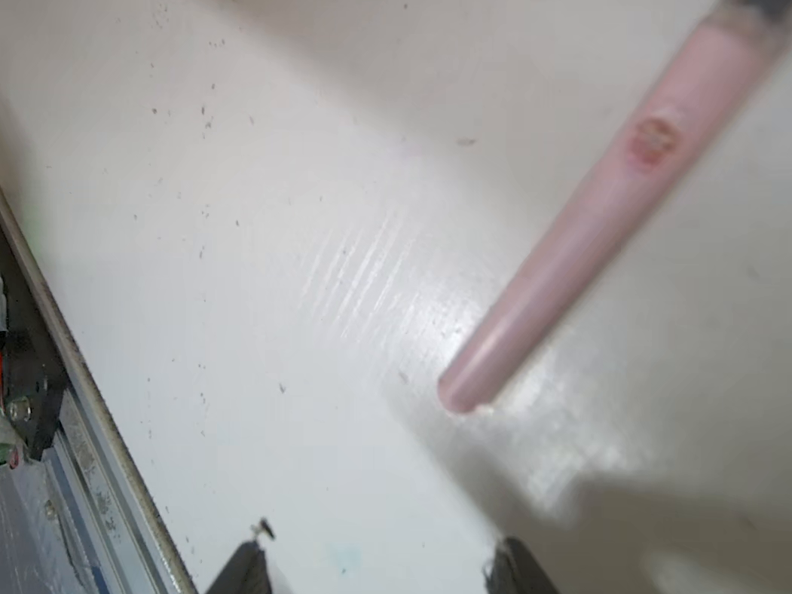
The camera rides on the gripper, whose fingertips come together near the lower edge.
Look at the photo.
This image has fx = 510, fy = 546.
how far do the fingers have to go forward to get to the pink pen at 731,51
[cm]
roughly 2.7 centimeters
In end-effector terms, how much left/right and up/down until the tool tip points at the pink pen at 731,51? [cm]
5.8 centimeters to the right, 8.2 centimeters up
